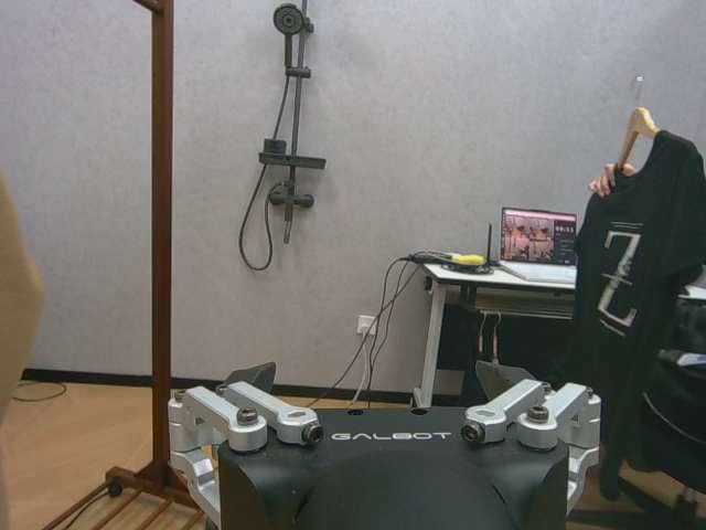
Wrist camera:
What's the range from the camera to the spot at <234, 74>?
1.56m.
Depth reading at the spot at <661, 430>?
1.00m.
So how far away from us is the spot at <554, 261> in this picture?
1.57m.
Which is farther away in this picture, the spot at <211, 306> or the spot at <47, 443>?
The spot at <211, 306>.
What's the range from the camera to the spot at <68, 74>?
1.51m.
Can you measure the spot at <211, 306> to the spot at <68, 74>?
1.05m.
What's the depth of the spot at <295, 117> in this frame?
1.55m.
